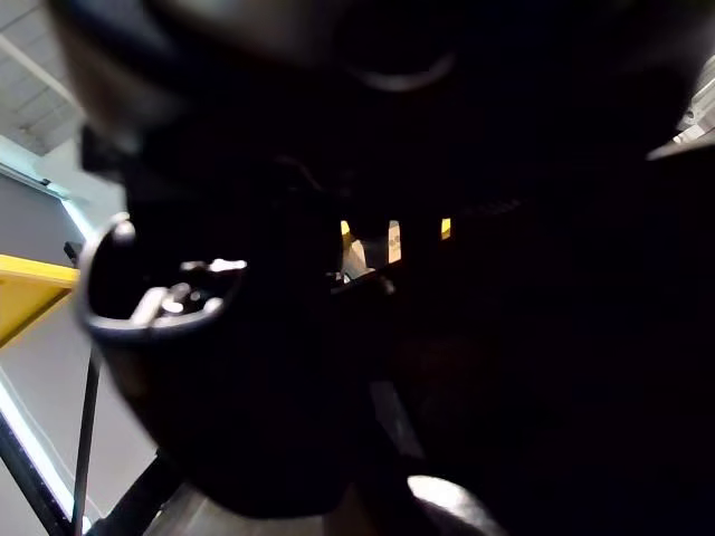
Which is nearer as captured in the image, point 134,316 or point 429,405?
point 134,316

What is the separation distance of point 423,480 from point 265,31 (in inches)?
3.39

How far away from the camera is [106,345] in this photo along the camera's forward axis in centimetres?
4.2

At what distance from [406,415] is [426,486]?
1.5 centimetres

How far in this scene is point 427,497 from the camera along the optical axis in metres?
0.07

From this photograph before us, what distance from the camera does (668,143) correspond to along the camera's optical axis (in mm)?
53

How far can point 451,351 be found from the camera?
0.07 meters

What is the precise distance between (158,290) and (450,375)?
2.29 inches

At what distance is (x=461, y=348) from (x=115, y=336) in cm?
6.1

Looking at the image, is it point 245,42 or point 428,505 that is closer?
point 245,42

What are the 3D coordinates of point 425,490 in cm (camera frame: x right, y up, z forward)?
(1.3, -4.7, 7.3)

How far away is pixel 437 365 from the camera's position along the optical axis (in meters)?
0.08

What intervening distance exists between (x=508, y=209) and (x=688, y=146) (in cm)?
3.9

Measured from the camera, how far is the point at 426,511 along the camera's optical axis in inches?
2.75

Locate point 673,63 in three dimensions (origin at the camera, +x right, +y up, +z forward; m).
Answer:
(0.040, 0.027, 0.043)

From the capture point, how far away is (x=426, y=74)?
4.0cm

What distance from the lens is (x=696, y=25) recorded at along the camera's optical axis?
3.9 cm

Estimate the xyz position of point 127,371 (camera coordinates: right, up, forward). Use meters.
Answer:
(-0.030, -0.012, 0.043)

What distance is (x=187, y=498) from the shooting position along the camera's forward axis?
13.8 centimetres

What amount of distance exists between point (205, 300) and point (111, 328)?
0.44 inches
